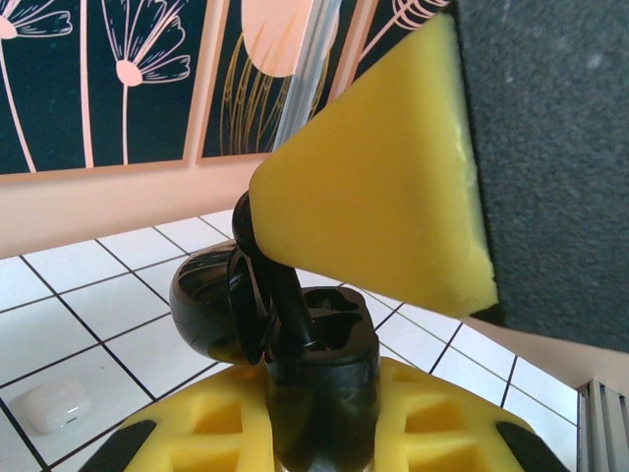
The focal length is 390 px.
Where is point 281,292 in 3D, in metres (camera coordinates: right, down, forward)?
(-0.006, 0.010, 0.069)

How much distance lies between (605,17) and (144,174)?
671 mm

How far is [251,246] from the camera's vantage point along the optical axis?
0.070 meters

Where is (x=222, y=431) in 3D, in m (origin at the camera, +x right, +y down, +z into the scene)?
(-0.017, 0.036, 0.072)

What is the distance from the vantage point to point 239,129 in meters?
0.762

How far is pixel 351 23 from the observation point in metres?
0.760

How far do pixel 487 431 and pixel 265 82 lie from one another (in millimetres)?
783

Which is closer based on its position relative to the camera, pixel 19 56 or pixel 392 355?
pixel 19 56

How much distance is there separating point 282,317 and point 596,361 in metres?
0.792

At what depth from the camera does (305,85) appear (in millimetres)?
826

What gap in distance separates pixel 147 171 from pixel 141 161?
2.3cm

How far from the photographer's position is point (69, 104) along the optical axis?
489 millimetres

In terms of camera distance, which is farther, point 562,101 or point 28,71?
point 28,71

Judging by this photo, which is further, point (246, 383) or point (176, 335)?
point (176, 335)

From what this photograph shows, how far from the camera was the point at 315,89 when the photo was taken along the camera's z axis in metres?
0.826

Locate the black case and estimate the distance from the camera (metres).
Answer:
(329, 339), 0.072 metres

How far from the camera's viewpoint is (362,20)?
747mm

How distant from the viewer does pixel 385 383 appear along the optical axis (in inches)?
3.06
